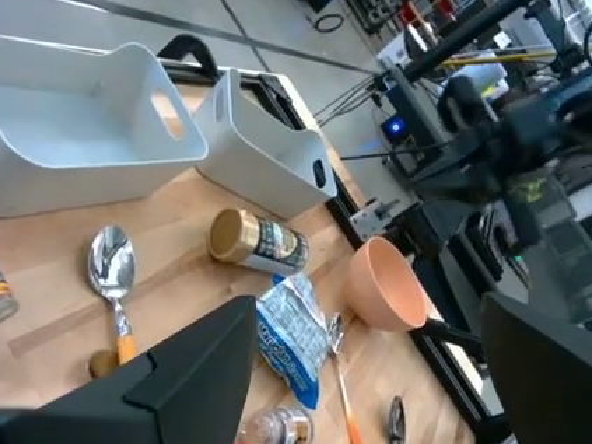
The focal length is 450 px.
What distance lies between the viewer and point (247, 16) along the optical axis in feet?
11.200

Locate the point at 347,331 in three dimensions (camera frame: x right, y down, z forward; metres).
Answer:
(0.074, 0.154, 0.633)

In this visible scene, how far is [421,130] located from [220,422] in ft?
3.851

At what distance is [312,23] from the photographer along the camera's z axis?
4.742 m

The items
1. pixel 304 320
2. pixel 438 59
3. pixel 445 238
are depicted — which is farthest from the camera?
pixel 438 59

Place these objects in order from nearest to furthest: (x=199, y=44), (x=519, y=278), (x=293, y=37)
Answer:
(x=199, y=44) → (x=519, y=278) → (x=293, y=37)

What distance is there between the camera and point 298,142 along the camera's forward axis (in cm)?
70.0

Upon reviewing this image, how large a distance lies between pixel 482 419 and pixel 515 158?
21.95 inches

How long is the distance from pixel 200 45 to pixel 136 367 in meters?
0.662

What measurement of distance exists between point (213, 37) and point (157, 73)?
257.3 centimetres

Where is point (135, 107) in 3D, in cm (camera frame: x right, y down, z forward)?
(-16.8, -12.0, 49.0)

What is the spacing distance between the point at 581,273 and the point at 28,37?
7.982ft

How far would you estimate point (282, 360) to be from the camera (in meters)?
0.457

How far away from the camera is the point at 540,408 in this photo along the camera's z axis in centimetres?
7.7

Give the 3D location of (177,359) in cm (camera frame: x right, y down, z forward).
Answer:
(-1.9, 2.2, 7.4)

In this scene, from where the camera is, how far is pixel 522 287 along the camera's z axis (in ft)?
4.521

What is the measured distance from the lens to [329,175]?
0.664 metres

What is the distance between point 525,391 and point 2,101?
460 mm

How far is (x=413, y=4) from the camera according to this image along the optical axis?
5.169 metres

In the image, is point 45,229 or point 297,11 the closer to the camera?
point 45,229

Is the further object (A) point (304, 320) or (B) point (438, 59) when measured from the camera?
(B) point (438, 59)

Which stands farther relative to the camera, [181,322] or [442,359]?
[442,359]

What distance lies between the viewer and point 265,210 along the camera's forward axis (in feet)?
2.084
